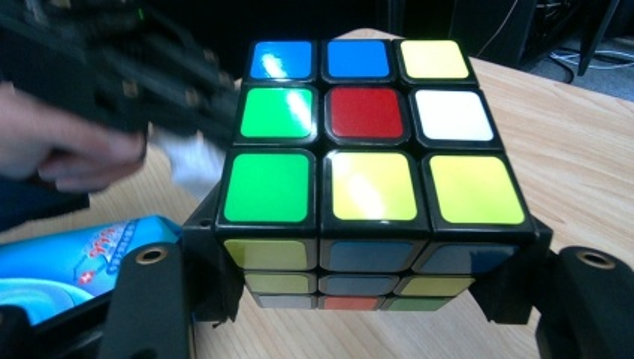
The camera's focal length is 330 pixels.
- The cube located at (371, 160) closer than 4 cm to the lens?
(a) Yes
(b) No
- (b) No
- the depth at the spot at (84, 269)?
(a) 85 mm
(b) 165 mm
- (b) 165 mm
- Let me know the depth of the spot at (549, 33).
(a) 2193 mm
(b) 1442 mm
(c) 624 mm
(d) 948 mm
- (b) 1442 mm
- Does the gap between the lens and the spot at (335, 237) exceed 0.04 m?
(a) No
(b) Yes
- (b) Yes
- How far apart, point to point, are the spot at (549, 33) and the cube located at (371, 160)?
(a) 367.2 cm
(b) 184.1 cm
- (b) 184.1 cm
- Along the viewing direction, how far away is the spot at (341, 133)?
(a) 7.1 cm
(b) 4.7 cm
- (a) 7.1 cm
